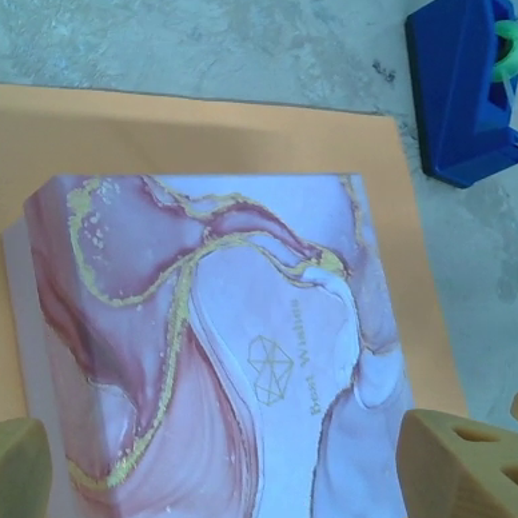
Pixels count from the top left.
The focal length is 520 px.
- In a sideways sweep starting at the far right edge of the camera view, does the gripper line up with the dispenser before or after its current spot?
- before
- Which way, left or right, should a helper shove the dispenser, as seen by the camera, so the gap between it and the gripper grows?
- right
